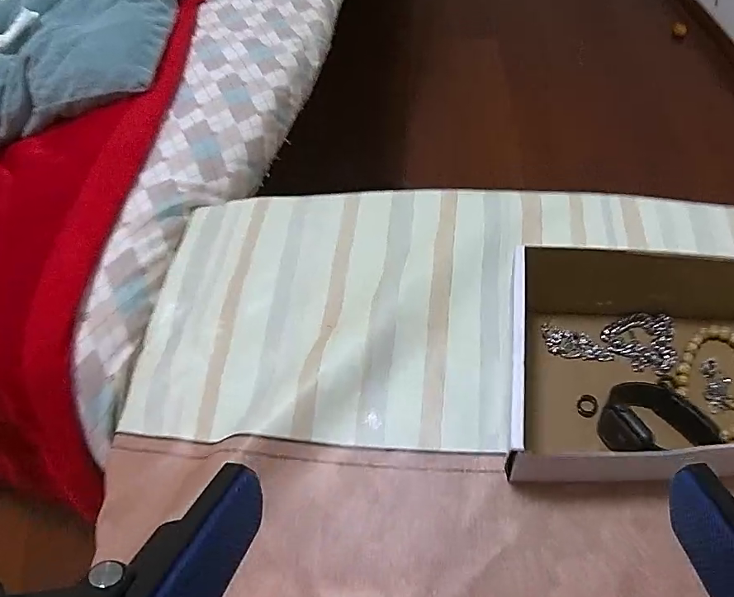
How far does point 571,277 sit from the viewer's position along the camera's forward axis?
291mm

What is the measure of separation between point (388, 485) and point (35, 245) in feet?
1.20

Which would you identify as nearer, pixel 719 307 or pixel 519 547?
pixel 519 547

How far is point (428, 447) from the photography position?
0.29m

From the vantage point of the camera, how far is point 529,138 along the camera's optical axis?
1.07 meters

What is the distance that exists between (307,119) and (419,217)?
3.101 ft

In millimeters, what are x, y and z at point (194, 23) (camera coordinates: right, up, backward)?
(-255, 376, -603)

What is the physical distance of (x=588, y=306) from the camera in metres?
0.31

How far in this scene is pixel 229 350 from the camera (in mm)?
359

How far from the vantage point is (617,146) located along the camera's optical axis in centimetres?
101.7

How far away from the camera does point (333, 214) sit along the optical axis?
41.2 centimetres

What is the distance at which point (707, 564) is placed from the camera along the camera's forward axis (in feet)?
0.25

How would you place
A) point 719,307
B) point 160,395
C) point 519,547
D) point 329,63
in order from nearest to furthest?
point 519,547 → point 719,307 → point 160,395 → point 329,63

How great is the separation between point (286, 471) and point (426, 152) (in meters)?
0.92

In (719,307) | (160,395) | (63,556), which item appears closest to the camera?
(719,307)

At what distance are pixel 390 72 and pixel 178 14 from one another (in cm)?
81.9

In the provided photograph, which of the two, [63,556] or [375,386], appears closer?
[375,386]

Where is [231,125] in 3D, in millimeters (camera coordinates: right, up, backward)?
(-148, 181, -504)

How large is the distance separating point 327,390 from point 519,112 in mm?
1029

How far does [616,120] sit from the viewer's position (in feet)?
3.49

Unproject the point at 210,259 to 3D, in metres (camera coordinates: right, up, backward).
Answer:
(-0.132, 0.033, -0.410)

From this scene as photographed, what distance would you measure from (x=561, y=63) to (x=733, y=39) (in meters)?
0.60

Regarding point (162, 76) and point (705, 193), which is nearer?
point (162, 76)
